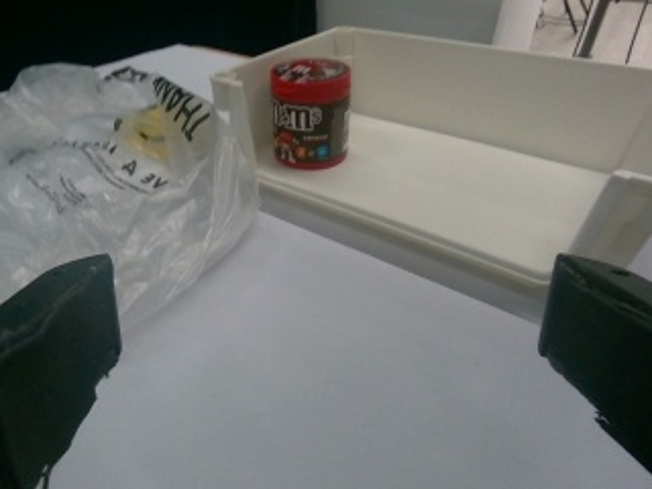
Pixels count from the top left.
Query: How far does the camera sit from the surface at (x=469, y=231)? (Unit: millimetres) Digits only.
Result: 313
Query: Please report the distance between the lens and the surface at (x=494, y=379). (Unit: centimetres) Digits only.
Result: 22.2
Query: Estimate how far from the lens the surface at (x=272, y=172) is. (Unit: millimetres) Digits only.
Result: 368
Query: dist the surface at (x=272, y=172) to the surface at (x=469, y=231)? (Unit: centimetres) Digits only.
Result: 16.2
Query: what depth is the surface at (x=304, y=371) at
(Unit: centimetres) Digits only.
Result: 21.9
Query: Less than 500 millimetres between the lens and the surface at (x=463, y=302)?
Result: Yes
